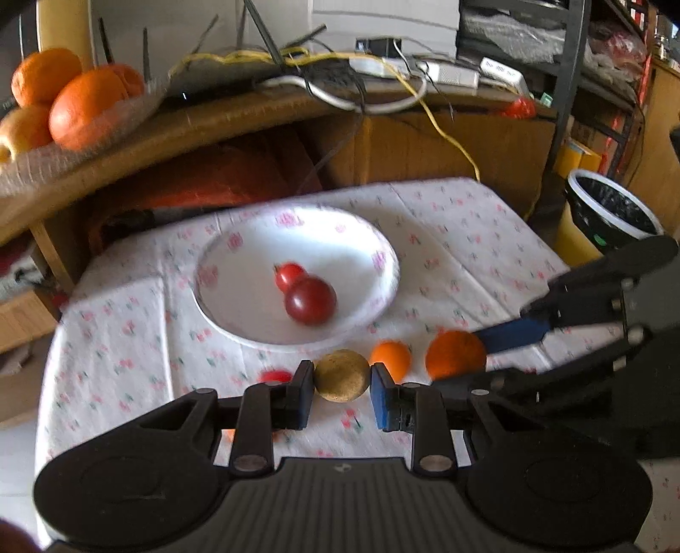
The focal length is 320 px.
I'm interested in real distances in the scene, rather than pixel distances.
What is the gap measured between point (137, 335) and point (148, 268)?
96 mm

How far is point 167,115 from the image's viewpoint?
0.936 feet

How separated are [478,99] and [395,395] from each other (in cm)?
47.8

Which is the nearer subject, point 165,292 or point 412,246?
point 165,292

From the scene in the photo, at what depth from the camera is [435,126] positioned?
362 mm

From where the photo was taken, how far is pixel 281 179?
44.6 cm

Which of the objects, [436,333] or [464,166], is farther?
[464,166]

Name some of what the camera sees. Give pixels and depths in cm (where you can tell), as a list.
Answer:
- dark liner (612,209)
- small red fruit (275,377)
- tan-brown round fruit (341,375): 14.4 cm

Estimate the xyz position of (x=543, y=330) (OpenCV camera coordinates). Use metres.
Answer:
(0.107, 0.019, 0.142)

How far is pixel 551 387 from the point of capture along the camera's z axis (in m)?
0.094

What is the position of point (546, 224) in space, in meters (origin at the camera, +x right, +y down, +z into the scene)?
(0.552, -0.188, 0.705)

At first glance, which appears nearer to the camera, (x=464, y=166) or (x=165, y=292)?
(x=165, y=292)

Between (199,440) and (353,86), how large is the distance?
392 mm

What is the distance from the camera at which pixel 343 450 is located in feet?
0.645

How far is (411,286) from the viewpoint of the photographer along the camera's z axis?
305 millimetres

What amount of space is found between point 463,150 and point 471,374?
37.1 centimetres

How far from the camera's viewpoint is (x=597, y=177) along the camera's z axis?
0.547 m

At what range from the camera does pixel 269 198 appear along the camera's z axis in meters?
0.394
